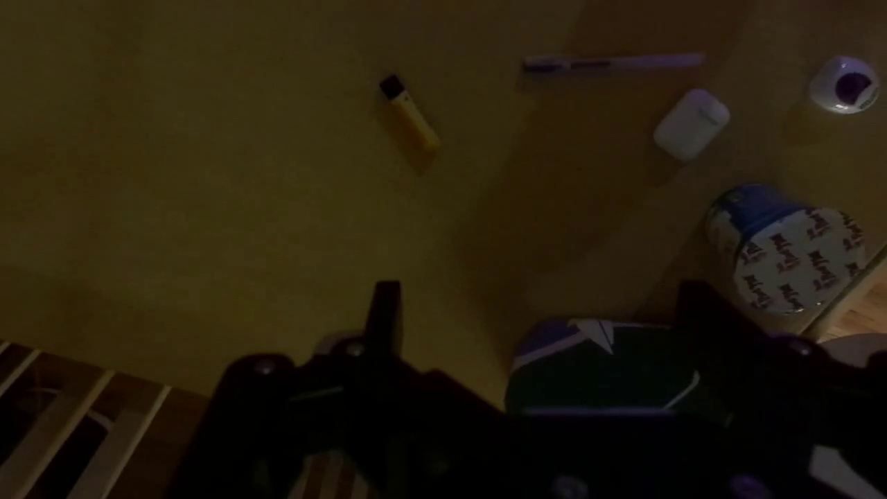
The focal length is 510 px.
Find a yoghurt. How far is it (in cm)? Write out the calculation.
Position in the image: (797, 260)
Edge pixels: (760, 313), (799, 204)
Span in pixels = √((799 - 760)² + (313 - 204)²) = 116 px
Physical span ≈ 9.5 cm
Depth = focal length · physical span / span in pixels = 510 · 9.5 / 116 = 41.8 cm
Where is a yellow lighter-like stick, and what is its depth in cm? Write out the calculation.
Position in the image: (410, 114)
Edge pixels: (385, 78), (435, 149)
Span in pixels = √((435 - 385)² + (149 - 78)²) = 87 px
Physical span ≈ 6.8 cm
Depth = focal length · physical span / span in pixels = 510 · 6.8 / 87 = 39.9 cm
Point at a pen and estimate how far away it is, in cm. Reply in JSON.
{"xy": [617, 62], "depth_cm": 39.9}
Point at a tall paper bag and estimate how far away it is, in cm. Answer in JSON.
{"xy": [603, 373], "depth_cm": 48.7}
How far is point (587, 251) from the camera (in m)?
0.490
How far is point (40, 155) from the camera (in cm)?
44.3
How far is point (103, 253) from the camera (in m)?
0.493
